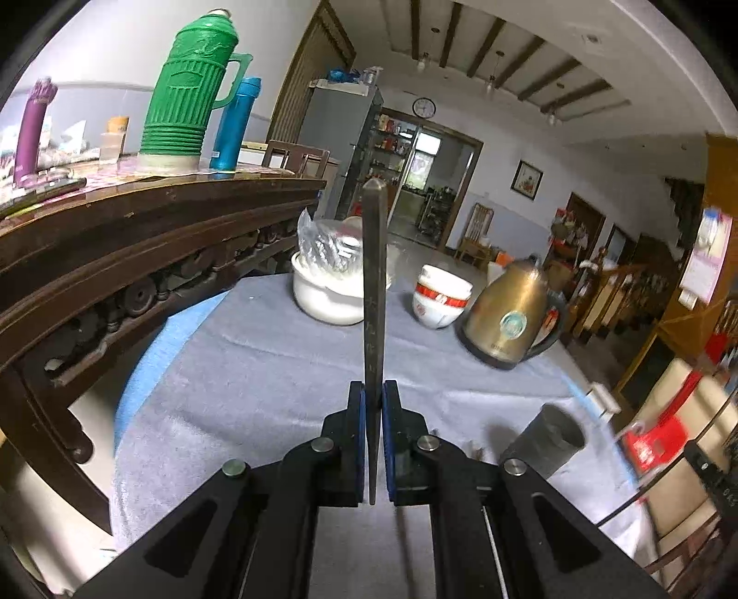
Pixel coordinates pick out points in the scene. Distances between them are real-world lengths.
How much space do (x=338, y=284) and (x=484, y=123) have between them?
4667 millimetres

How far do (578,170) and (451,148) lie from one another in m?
2.355

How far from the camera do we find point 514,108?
3016mm

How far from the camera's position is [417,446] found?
0.244ft

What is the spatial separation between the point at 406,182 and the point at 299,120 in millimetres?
2550

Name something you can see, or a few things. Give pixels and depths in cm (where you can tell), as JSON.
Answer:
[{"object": "white covered pot", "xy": [323, 295], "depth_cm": 44.5}, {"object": "brass kettle", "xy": [511, 318], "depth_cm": 48.5}, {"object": "dark chopstick", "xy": [372, 286]}, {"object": "grey metal utensil holder", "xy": [550, 440], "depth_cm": 23.8}, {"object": "green thermos", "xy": [189, 92]}, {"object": "dark wooden sideboard", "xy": [138, 231], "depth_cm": 24.0}]

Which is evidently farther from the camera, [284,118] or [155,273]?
[284,118]

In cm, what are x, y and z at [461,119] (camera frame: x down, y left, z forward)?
(-309.8, -148.4, 349.7)

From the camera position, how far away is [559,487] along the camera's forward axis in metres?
0.279

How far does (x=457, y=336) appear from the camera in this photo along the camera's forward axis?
1.944 ft

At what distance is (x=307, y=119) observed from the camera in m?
2.315

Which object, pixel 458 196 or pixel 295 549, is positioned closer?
pixel 295 549

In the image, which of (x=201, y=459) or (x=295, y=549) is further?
(x=201, y=459)

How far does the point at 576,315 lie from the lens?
8.611 ft

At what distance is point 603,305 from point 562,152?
286.4cm

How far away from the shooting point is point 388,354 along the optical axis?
0.460 meters

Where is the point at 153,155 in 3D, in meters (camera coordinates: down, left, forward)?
(-0.251, 0.334, 0.292)

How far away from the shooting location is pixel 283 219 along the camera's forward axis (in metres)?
0.668
